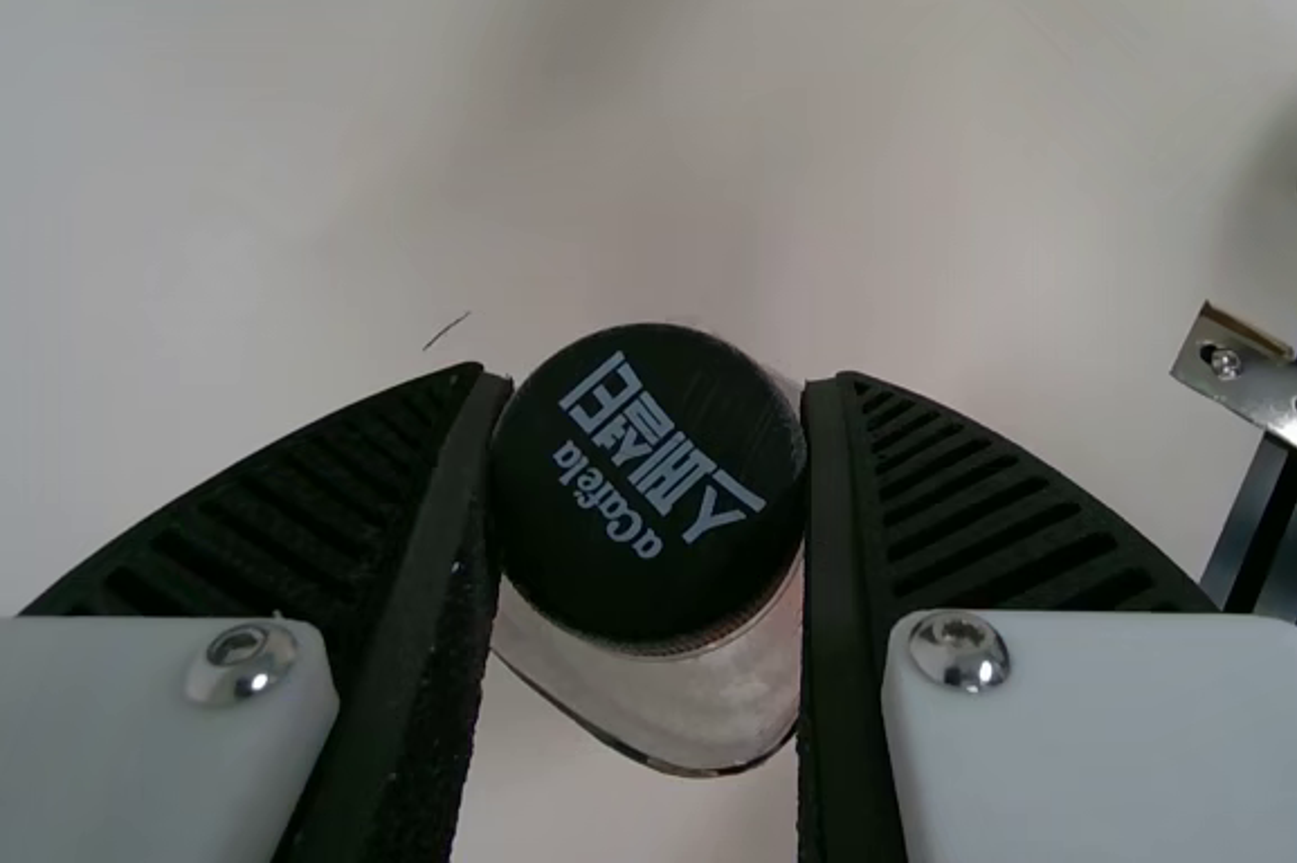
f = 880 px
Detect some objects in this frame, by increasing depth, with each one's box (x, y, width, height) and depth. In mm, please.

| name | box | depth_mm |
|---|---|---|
| silver screw | [184, 623, 115, 83] | 66 |
| silver screw | [910, 611, 102, 83] | 67 |
| silver screw | [1207, 346, 36, 34] | 342 |

